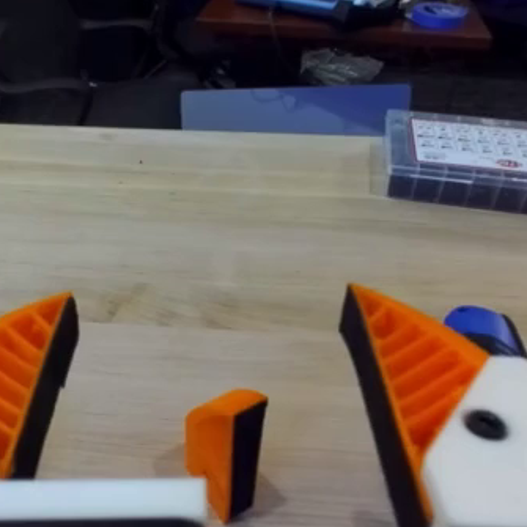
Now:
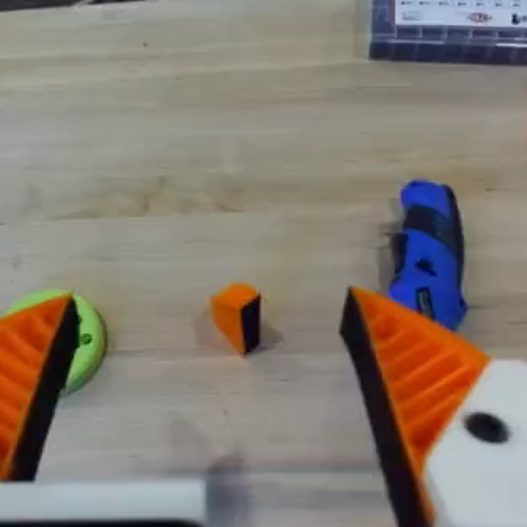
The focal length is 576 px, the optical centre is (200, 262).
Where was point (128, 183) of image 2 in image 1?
[95, 286]
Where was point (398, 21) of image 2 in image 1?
[420, 158]
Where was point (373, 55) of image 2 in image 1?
[392, 193]
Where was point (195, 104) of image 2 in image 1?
[190, 217]
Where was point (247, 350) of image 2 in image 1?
[234, 510]
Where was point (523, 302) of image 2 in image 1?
out of view
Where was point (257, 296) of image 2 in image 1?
[262, 401]
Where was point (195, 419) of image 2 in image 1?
out of view
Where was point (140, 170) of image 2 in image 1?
[114, 274]
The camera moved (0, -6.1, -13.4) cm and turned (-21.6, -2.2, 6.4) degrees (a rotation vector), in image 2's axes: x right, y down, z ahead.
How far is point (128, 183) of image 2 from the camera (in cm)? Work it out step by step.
Same point in image 1: (95, 286)
Lens distortion: small
Without the rotation = (95, 286) rotated by (21.6, 2.2, -6.4) degrees = (104, 74)
Disparity in y = 74 - 183 = -109 px
Pixels from centre = 74 - 262 = -188 px
Depth = (focal length * move down - pixels from centre * move ahead) / disparity = (576 * (-6.1) - (-188) * (-13.4)) / (-109) = (-3513.6 - 2519.2) / (-109) = -6032.8 / (-109) = 55.3 cm
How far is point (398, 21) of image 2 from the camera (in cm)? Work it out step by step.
Same point in image 1: (420, 158)
Lens distortion: small
Without the rotation = (420, 158) rotated by (21.6, 2.2, -6.4) degrees = (457, -132)
Disparity in y = -132 - 21 = -153 px
Pixels from centre = -132 - 262 = -394 px
Depth = (focal length * move down - pixels from centre * move ahead) / disparity = (576 * (-6.1) - (-394) * (-13.4)) / (-153) = (-3513.6 - 5279.6) / (-153) = -8793.2 / (-153) = 57.5 cm
